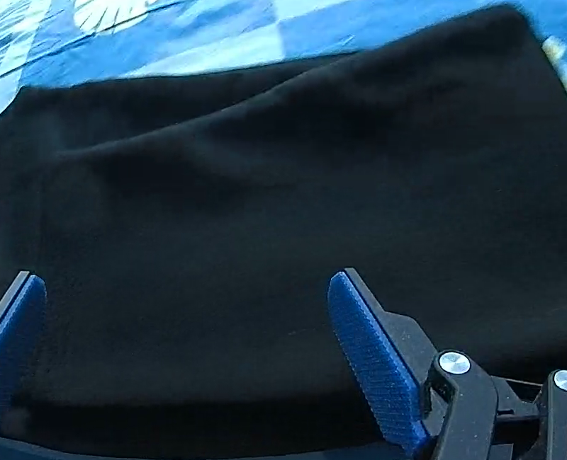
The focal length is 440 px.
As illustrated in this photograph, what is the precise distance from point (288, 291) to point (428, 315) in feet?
0.168

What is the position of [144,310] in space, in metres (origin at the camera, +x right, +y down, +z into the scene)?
(-0.055, 0.034, 0.170)

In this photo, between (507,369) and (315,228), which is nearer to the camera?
(507,369)

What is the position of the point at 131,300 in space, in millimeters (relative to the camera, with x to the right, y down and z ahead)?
(-62, 31, 174)

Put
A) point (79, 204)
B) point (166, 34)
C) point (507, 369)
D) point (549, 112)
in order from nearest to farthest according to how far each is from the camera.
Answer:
1. point (507, 369)
2. point (549, 112)
3. point (79, 204)
4. point (166, 34)

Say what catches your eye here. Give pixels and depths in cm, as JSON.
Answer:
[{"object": "pants", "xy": [183, 211], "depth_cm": 18.6}]

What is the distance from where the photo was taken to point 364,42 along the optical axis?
223 mm

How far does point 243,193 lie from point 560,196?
0.129 meters

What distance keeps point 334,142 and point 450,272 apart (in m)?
0.071

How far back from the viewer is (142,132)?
0.718 ft

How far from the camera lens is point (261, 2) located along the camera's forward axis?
26.1cm

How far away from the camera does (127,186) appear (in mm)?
197

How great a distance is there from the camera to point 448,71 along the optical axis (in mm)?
165

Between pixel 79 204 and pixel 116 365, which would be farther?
pixel 79 204

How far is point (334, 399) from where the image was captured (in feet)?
0.477

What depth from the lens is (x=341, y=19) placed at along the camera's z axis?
0.773 feet

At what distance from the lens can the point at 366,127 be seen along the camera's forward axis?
0.174 meters

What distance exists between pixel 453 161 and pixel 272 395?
10.8 centimetres
